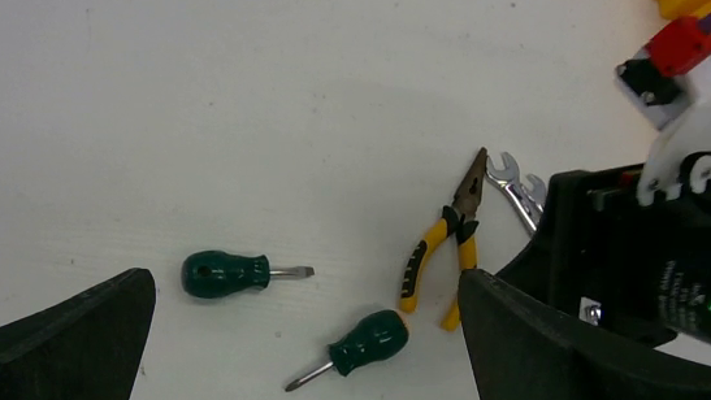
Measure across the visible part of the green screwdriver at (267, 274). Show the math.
Actual span ≈ 9.8 cm
Edges: (182, 274), (313, 274)
Apparent span = 313 - 182 = 131 px
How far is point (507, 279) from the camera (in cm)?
29.8
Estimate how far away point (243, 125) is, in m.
0.40
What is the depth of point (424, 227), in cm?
41.8
